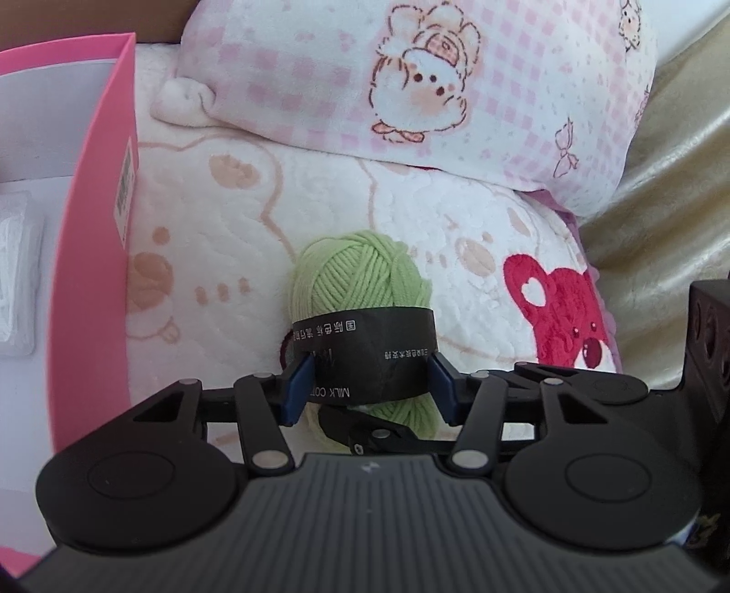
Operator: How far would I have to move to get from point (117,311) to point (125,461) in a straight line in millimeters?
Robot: Approx. 109 millimetres
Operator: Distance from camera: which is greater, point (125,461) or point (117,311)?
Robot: Point (117,311)
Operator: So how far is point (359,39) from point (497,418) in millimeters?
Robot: Approx. 245 millimetres
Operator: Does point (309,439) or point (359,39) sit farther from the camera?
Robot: Point (359,39)
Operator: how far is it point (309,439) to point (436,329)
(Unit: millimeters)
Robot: Approx. 119 millimetres
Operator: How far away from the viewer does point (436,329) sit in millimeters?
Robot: Approx. 239 millimetres
